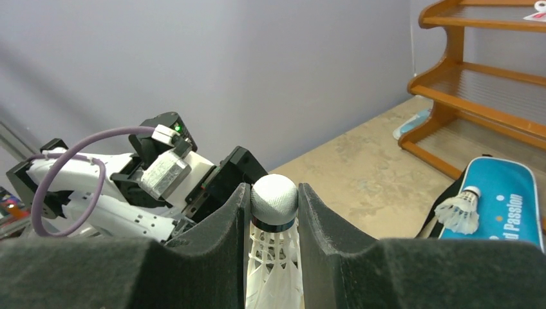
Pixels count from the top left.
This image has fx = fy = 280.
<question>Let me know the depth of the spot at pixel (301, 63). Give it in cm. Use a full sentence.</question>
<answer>From the viewpoint of this photo, the spot at pixel (301, 63) is 74.8 cm away.</answer>
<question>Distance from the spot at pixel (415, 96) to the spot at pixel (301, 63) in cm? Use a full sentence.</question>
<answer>Going straight from the spot at pixel (301, 63) to the spot at pixel (415, 96) covers 39.4 cm.</answer>
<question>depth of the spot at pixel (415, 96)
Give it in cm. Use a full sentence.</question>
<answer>Along the camera's viewing axis, the spot at pixel (415, 96) is 87.4 cm out.</answer>
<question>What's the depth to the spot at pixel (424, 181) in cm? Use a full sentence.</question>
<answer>From where the picture was taken, the spot at pixel (424, 181) is about 61.1 cm away.</answer>
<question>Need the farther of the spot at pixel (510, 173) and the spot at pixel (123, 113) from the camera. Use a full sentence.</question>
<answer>Of the spot at pixel (510, 173) and the spot at pixel (123, 113), the camera is farther from the spot at pixel (123, 113).</answer>
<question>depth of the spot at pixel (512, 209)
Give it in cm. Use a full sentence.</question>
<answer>From the lens, the spot at pixel (512, 209) is about 45.2 cm away.</answer>
